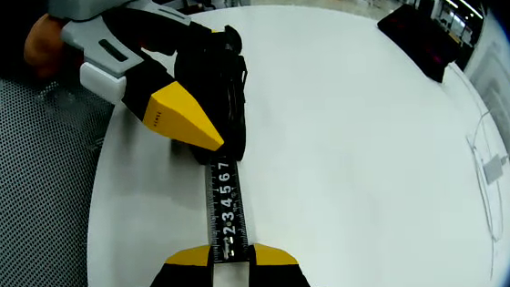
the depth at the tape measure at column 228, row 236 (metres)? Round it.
approx. 0.11 metres
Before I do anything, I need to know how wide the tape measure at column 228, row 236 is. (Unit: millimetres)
approx. 23 millimetres
